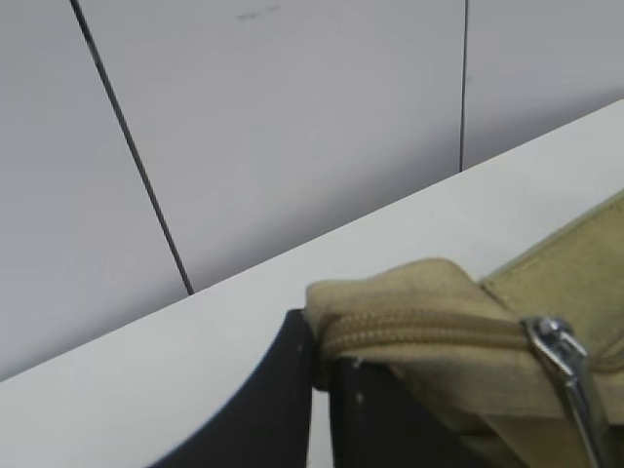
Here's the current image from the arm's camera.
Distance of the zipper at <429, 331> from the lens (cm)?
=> 9.8
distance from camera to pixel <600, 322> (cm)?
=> 15.3
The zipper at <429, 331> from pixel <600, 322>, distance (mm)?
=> 87
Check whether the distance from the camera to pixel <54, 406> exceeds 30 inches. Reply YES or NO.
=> NO
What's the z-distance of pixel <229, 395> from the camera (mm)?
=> 365
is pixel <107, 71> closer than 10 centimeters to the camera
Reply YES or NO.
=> NO
